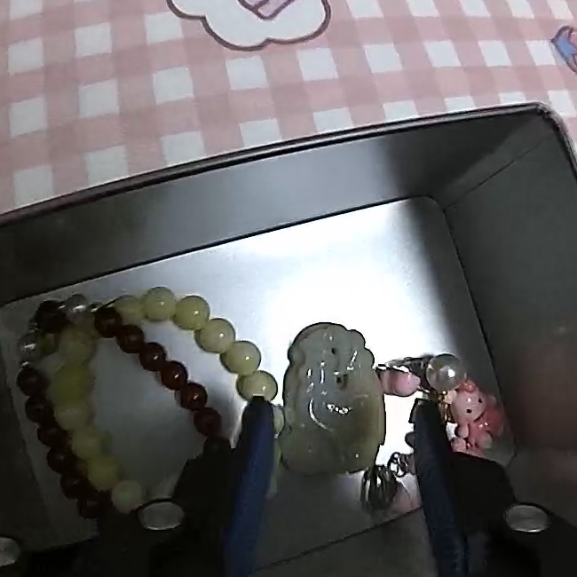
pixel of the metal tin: (547, 275)
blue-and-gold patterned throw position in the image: no blue-and-gold patterned throw in view
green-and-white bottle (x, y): not visible
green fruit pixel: not in this picture
